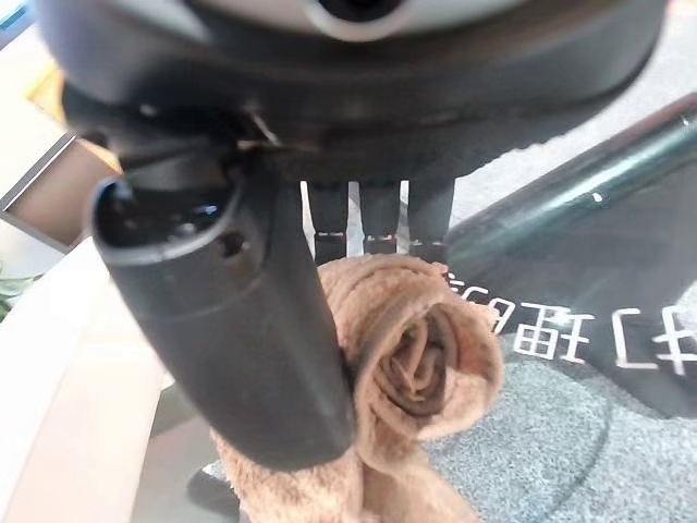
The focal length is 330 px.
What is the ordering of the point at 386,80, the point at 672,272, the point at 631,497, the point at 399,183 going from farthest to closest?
the point at 631,497, the point at 672,272, the point at 399,183, the point at 386,80

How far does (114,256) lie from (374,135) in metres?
0.047

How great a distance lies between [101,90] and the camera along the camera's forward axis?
0.164 feet

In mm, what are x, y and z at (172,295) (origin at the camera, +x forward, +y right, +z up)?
(56, -30, -5)

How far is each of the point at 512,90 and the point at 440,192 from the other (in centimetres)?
6.7

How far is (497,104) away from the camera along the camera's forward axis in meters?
0.049

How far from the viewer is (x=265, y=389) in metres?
0.071

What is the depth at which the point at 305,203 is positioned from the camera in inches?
4.84

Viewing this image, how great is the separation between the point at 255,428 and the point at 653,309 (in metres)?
0.149

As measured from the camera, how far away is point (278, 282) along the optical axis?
6.4 centimetres

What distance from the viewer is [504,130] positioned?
0.176 feet

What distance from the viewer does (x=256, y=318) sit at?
63 millimetres

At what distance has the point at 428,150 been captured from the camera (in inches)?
2.37

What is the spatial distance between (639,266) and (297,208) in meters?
0.150

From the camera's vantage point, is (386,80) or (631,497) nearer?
(386,80)

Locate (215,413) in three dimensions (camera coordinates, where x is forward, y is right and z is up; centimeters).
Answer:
(7.3, -3.0, -3.2)

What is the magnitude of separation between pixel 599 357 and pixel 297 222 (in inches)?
5.03

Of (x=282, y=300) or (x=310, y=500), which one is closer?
(x=282, y=300)

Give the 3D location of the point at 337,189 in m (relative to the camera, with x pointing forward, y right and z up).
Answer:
(0.118, -0.004, 0.029)

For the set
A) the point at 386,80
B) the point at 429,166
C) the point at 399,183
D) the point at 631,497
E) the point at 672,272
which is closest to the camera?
the point at 386,80

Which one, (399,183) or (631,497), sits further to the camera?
(631,497)

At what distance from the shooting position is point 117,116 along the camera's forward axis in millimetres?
52

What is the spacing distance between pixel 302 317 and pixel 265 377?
0.049 feet
